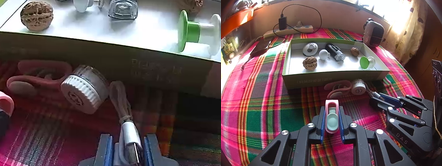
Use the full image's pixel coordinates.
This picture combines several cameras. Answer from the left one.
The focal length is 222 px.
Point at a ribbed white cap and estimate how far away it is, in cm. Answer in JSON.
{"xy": [84, 89], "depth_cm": 12.4}
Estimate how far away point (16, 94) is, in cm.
15.4
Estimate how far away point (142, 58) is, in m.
0.135
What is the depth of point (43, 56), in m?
0.155
